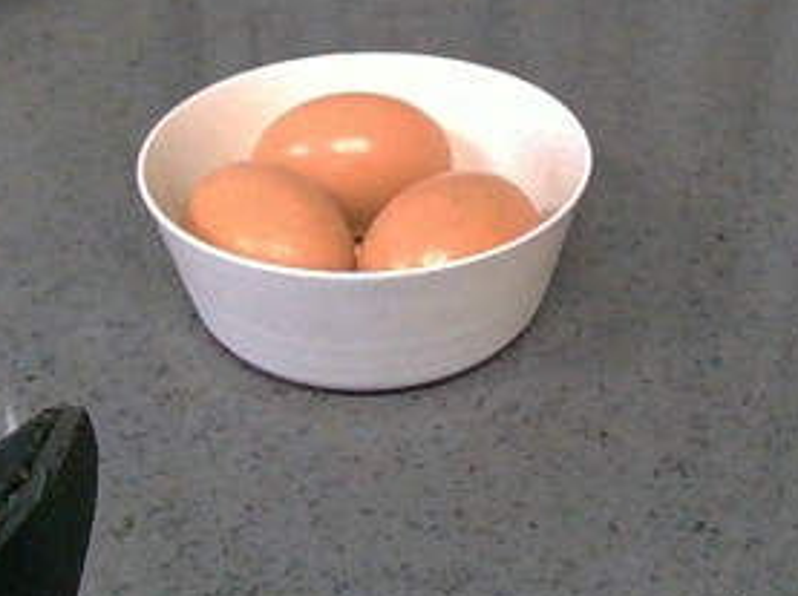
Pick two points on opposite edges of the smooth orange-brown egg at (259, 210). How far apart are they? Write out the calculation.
True size: about 4.3 cm
Edge pixels: (192, 194), (349, 233)
Size in the image = sqrt((349 - 192)^2 + (233 - 194)^2) = 162 px
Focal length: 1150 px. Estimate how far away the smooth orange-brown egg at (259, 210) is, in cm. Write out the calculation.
Depth = focal length * true size / size in the image = 1150 * 4.3 / 162 = 30.5 cm
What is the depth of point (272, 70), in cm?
34.7
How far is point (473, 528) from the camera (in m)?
0.254
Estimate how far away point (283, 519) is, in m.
0.257
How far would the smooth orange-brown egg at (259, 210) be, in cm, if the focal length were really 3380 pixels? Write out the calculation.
Depth = focal length * true size / size in the image = 3380 * 4.3 / 162 = 89.7 cm
